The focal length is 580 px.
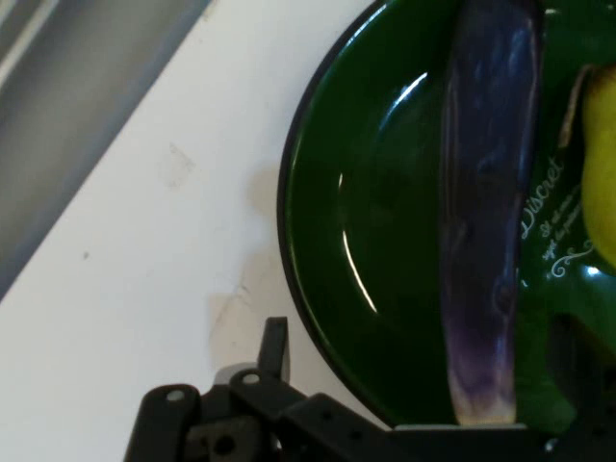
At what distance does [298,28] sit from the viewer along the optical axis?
0.964ft

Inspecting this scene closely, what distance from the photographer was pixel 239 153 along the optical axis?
300mm

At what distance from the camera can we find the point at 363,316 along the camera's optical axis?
0.866ft

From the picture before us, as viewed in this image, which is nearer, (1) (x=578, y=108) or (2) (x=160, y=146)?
(1) (x=578, y=108)

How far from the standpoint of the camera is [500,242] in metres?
0.221

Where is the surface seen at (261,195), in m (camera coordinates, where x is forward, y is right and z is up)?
(0.296, -0.024, 0.018)

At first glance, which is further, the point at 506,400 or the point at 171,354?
the point at 171,354

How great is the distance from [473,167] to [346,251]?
0.243 ft

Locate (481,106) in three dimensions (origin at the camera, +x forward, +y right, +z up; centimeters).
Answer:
(22.2, 6.5, 4.7)

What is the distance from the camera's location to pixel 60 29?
0.344m

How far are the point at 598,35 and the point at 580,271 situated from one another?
3.89 inches

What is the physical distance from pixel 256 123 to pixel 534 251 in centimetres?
14.7

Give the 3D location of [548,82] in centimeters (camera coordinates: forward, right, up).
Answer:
(24.9, 10.1, 6.3)

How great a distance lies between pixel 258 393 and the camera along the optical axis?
12.2 centimetres

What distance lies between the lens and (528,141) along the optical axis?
0.721 ft

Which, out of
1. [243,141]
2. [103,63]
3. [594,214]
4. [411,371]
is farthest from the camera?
[103,63]

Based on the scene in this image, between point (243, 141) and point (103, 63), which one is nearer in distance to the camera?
point (243, 141)

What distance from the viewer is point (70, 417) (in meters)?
0.320

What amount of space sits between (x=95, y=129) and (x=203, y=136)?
0.294 ft

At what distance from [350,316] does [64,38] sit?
0.239 meters

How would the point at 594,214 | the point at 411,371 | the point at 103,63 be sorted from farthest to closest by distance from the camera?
the point at 103,63 > the point at 411,371 > the point at 594,214

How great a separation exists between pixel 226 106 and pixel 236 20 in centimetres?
4.4

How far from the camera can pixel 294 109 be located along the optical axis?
0.293 m
